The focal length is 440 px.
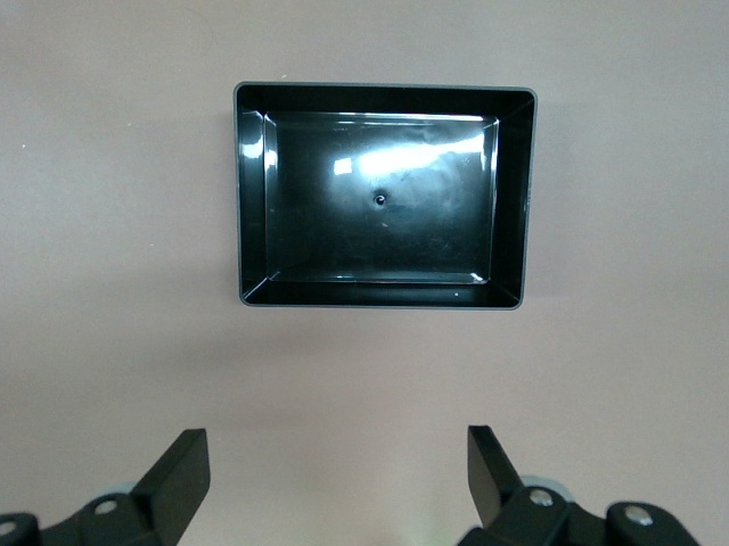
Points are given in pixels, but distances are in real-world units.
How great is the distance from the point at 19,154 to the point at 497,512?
0.695 meters

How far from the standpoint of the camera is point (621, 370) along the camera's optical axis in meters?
0.618

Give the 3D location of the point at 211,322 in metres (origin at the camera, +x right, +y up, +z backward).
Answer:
(-0.215, -0.066, -0.605)

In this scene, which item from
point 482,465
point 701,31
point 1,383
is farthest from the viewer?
point 1,383

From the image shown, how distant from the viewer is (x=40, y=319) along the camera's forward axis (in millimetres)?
602

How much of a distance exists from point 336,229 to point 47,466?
551 millimetres

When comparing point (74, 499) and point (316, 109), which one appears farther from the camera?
point (74, 499)

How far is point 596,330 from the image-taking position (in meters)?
0.608

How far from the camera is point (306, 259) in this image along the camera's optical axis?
59.0 centimetres

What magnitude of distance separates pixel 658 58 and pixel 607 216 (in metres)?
0.202

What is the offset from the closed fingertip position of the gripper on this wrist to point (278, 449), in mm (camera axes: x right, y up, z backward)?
(-118, -195, -474)

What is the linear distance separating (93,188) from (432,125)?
44.7 centimetres

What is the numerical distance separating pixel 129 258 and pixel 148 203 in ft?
0.265

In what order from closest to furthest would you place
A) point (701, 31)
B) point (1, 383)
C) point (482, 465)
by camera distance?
point (482, 465), point (701, 31), point (1, 383)

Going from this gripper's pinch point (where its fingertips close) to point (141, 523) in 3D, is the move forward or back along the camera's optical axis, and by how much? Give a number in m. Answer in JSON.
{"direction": "back", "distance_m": 0.067}

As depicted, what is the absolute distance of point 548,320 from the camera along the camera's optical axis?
0.605m

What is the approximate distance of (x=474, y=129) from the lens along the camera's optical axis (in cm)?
56.1

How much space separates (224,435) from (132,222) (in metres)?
0.323

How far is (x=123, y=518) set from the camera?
0.099 m

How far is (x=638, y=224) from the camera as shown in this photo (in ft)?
1.909

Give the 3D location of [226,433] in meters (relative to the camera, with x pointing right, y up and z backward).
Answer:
(-0.204, -0.230, -0.633)

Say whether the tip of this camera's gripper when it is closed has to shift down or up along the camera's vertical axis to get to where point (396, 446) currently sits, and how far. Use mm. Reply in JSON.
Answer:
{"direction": "down", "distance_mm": 189}

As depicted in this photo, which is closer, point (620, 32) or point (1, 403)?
point (620, 32)

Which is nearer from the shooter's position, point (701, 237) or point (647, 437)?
point (701, 237)

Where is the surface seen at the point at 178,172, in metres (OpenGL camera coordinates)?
(-0.246, 0.133, -0.570)

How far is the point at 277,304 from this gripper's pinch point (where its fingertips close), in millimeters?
362

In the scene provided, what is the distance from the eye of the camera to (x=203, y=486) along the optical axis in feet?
0.471
